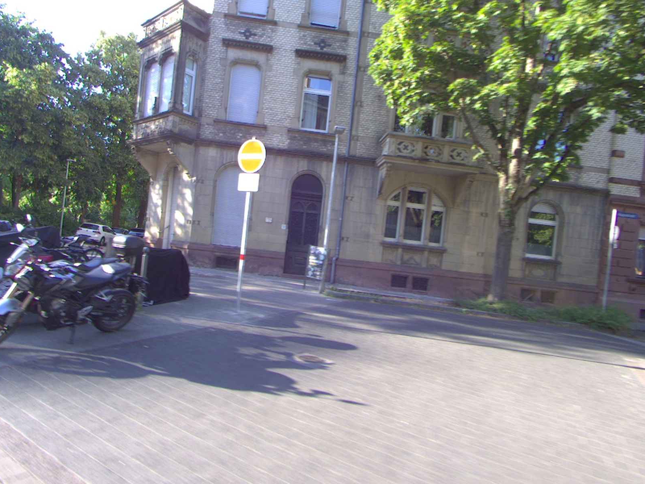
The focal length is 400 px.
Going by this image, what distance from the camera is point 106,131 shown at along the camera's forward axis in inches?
1409

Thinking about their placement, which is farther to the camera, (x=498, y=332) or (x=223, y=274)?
(x=223, y=274)

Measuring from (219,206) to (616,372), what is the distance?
40.4 feet

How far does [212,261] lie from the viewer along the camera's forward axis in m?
14.4

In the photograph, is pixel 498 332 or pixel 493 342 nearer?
pixel 493 342

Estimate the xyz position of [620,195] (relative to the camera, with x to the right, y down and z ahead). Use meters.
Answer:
(11.54, -1.73, 15.97)

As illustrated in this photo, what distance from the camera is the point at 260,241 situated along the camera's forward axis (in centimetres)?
1466

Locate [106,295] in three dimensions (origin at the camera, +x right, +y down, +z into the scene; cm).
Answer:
(-281, 67, 503)

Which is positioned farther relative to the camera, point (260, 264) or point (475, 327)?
point (260, 264)

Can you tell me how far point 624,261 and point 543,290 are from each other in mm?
3366

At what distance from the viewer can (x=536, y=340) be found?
26.9 ft

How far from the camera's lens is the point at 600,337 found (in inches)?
399

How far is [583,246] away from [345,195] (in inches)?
376

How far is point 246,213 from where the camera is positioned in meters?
14.8

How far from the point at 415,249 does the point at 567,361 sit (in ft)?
28.1

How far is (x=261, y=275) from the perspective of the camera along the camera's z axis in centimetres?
1459

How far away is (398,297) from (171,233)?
9.35m

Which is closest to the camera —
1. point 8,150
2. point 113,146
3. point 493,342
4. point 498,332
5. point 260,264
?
point 493,342

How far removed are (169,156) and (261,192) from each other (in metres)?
4.31

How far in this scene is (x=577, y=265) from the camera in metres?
15.9

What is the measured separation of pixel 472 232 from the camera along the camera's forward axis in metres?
15.4

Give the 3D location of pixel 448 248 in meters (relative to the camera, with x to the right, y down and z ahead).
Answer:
(4.72, 0.24, 15.23)

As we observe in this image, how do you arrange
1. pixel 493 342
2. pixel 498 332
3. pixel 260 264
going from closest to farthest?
1. pixel 493 342
2. pixel 498 332
3. pixel 260 264
